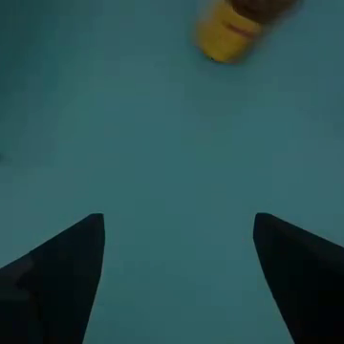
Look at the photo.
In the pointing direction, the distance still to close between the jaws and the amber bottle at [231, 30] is 20.6 centimetres.
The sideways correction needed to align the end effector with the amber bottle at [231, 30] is 6.0 centimetres to the right.
